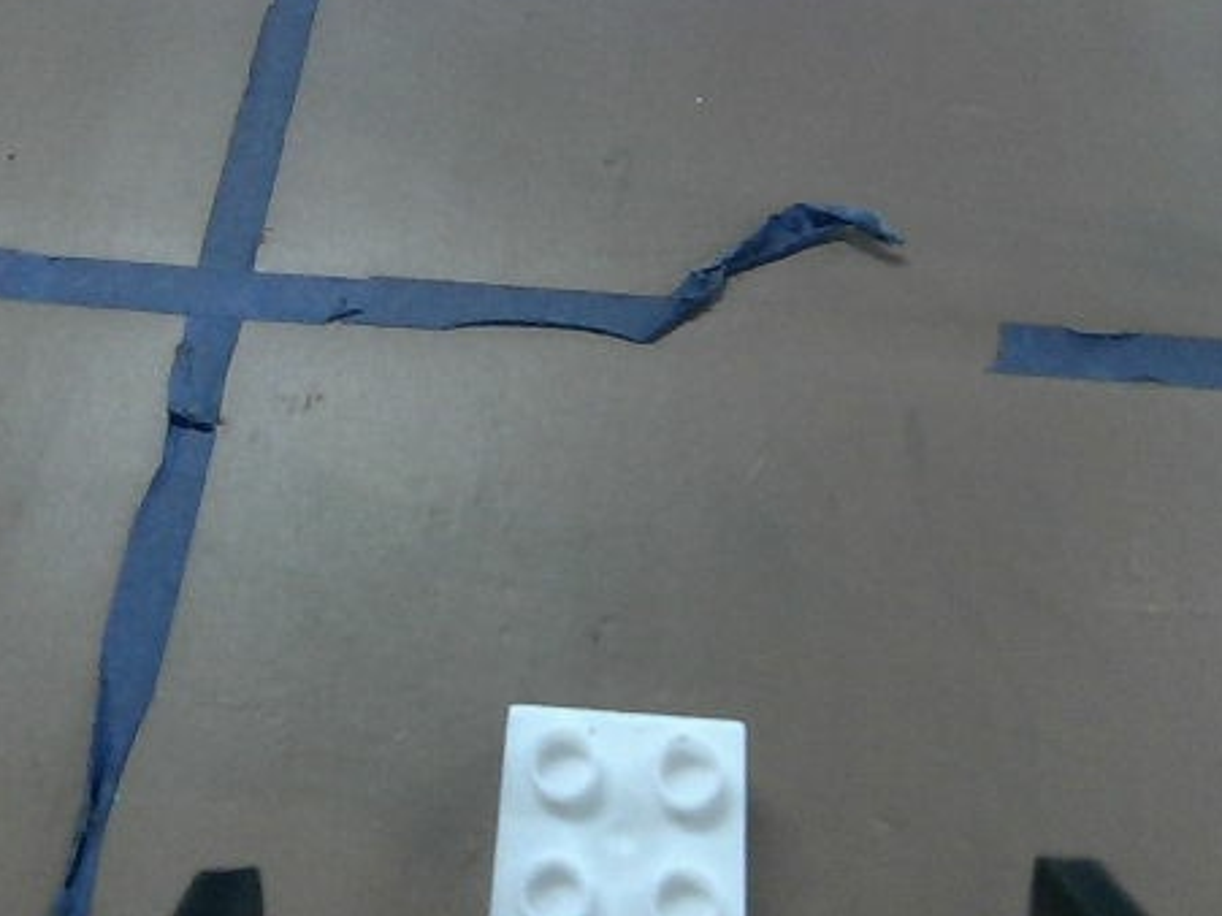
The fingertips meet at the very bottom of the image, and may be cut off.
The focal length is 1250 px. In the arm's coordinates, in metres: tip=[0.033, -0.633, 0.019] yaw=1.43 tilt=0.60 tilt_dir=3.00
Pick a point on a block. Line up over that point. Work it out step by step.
Block: pixel (624, 806)
Spot straight below the gripper: (642, 904)
Error right in the picture ≈ -0.002 m
Error up in the picture ≈ 0.011 m
Picture right, in the arm's axes = (cos(yaw), sin(yaw)) = (cos(1.43), sin(1.43)) = (0.140, 0.990)
Picture up, in the arm's axes = (-sin(yaw), cos(yaw)) = (-0.990, 0.140)
Move = error right * picture right + error up * picture up = -0.002 * (0.140, 0.990) + 0.011 * (-0.990, 0.140) = (-0.011, 0.000) m
Target = tip + move = (0.033, -0.633) + (-0.011, 0.000) = (0.022, -0.633) m
Distance to move = sqrt((-0.011)^2 + 0.000^2) = 0.011 m
Lined up already (within 0.02 m)? 0.011 < 0.02, so yes
